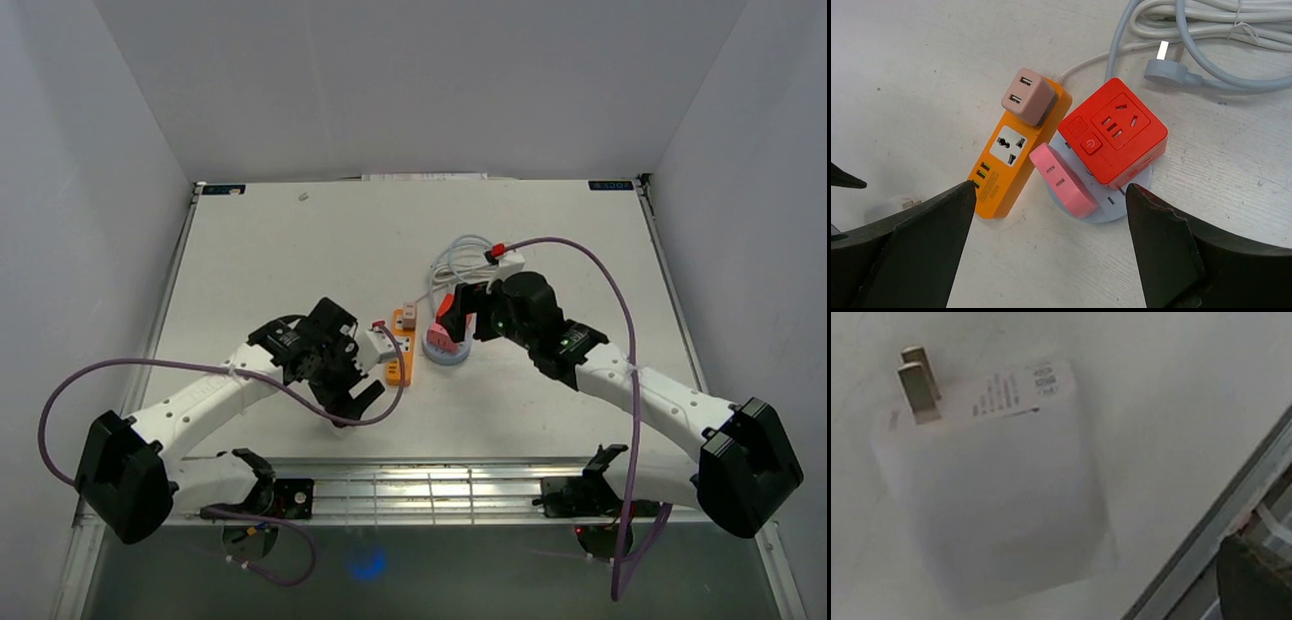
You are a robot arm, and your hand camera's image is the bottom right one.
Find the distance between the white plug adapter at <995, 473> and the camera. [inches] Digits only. 7
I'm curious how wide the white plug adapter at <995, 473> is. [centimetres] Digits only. 5
